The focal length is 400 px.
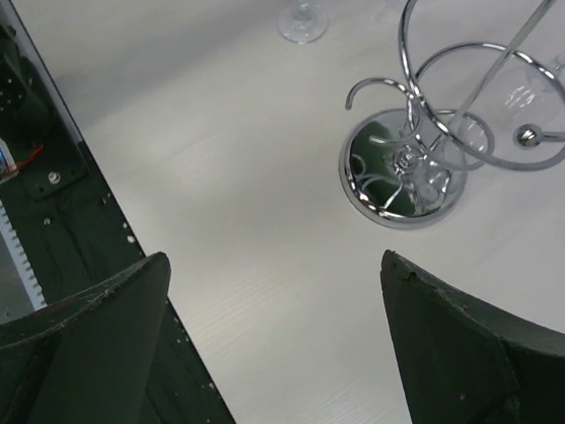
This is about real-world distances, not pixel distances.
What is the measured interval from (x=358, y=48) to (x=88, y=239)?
0.413 meters

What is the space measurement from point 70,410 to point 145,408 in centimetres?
37.5

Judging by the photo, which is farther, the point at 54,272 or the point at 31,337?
the point at 54,272

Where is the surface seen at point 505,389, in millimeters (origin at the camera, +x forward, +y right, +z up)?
(68, 39, -31)

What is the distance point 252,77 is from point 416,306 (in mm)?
454

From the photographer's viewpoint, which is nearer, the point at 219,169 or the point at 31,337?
the point at 31,337

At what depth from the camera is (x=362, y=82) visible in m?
0.504

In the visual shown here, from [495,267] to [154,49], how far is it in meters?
0.503

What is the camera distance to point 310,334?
42.6 centimetres

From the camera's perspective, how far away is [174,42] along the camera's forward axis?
529mm

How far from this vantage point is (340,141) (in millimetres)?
486

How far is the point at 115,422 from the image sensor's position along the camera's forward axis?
10.0 cm

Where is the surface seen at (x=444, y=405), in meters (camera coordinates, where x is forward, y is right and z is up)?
(0.093, 0.038, -0.046)

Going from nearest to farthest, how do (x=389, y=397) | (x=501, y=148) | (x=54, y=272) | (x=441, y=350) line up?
(x=441, y=350) → (x=389, y=397) → (x=54, y=272) → (x=501, y=148)

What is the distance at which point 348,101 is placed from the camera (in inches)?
19.55

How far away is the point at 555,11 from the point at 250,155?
1.527 ft

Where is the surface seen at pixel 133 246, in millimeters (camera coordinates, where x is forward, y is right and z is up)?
(452, -170, -40)

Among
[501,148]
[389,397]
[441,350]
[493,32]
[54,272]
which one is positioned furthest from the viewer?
[493,32]

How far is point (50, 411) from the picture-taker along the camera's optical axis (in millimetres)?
72

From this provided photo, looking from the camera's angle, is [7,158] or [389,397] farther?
[7,158]

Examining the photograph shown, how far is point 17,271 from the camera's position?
444 mm

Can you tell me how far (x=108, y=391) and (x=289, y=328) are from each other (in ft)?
1.133

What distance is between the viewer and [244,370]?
0.417 metres
